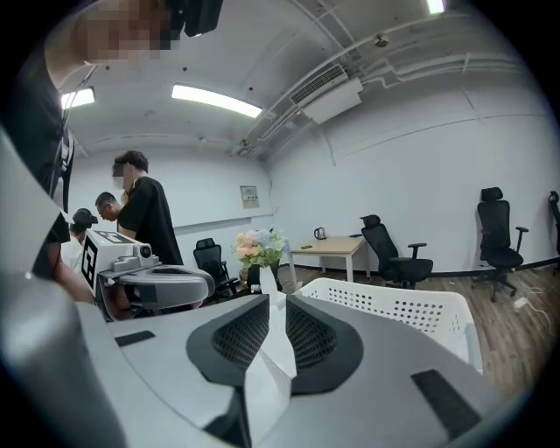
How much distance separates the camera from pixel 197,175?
227.9 cm
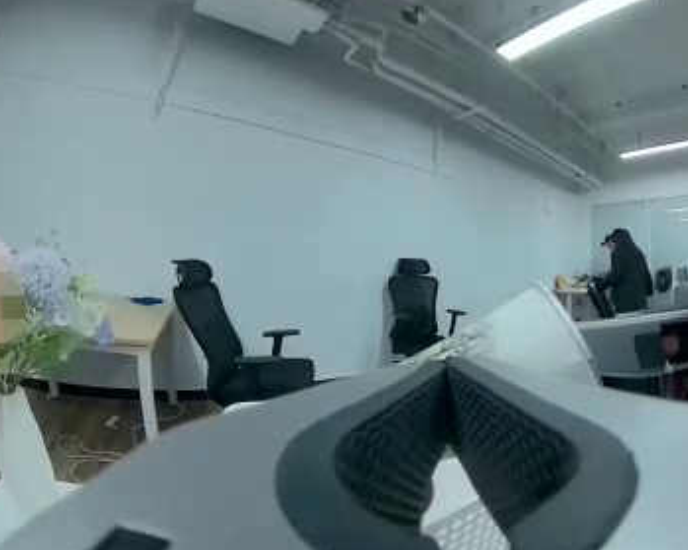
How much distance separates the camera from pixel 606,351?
12.0 cm
